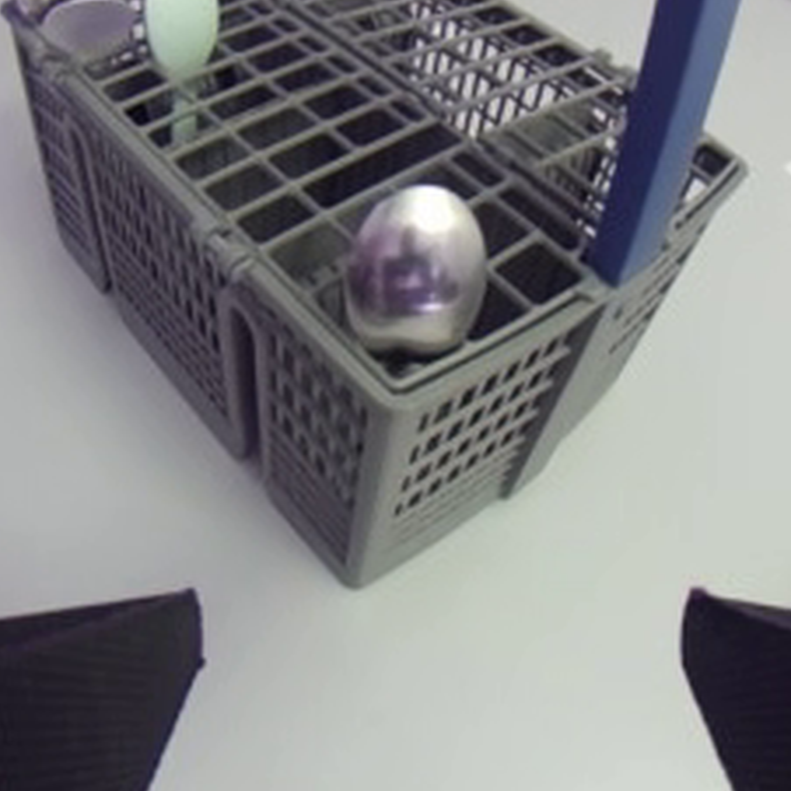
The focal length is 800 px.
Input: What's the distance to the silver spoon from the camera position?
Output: about 15 cm
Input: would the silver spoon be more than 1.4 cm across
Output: yes
